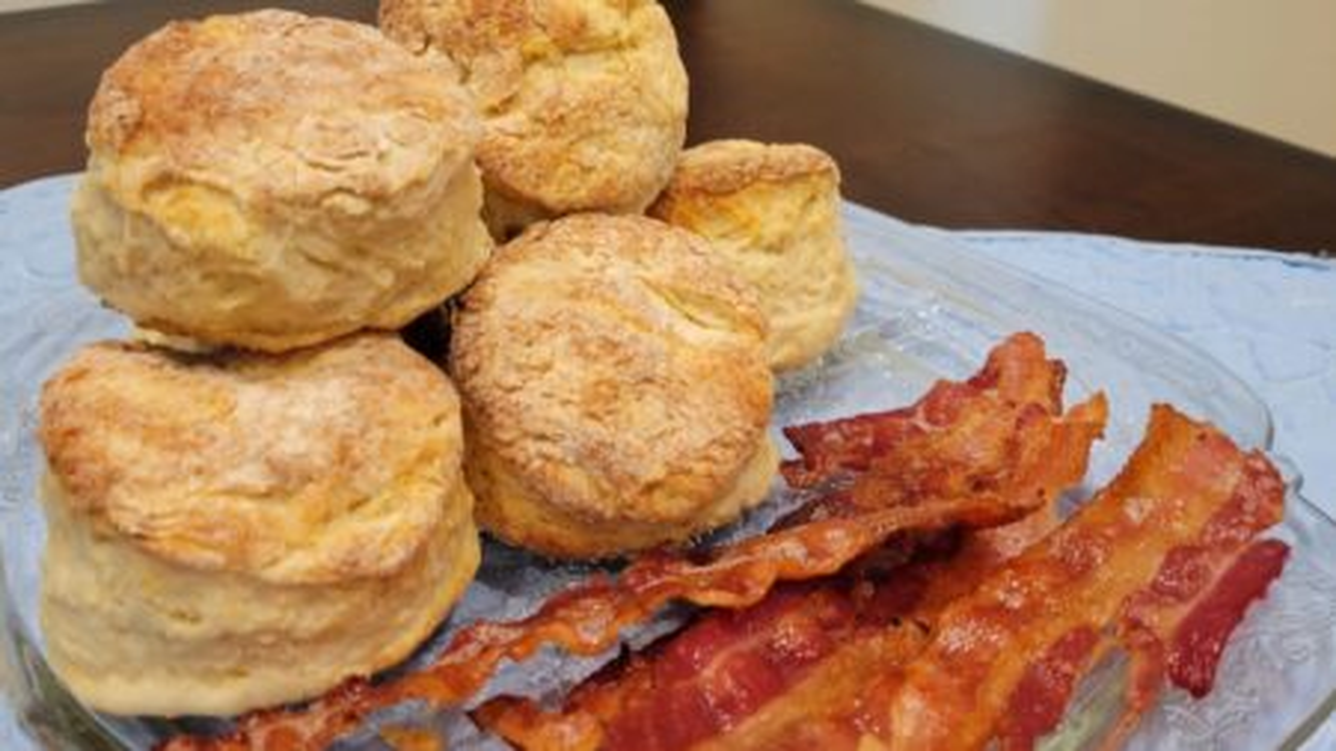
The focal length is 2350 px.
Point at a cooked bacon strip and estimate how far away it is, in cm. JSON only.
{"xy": [933, 417], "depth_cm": 42.3}
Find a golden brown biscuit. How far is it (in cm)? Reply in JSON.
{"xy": [247, 520], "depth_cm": 33.2}
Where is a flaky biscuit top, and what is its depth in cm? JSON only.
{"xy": [259, 455], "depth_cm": 33.8}
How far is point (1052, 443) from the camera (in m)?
0.41
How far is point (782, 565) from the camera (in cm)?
36.7
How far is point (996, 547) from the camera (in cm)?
38.7
